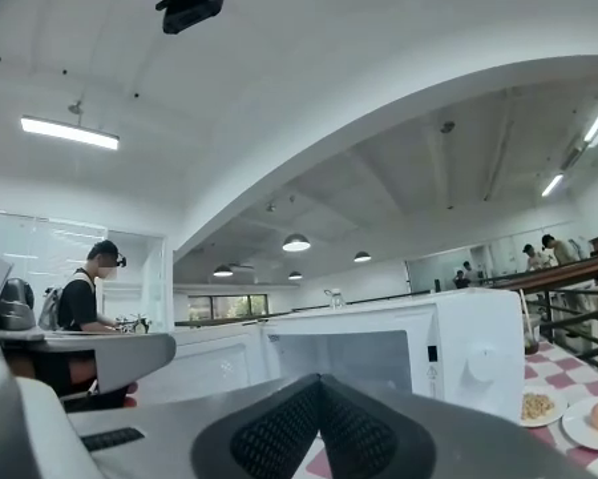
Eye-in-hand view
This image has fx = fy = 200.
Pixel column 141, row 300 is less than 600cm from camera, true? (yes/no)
Yes.

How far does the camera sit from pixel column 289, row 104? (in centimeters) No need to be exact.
It's 158cm away.

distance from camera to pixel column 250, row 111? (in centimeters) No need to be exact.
I'd estimate 190cm.

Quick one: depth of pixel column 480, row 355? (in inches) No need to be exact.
Its depth is about 5in.

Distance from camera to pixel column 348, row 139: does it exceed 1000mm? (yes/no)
Yes.

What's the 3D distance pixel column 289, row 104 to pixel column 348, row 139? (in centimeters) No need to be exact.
66cm or so.

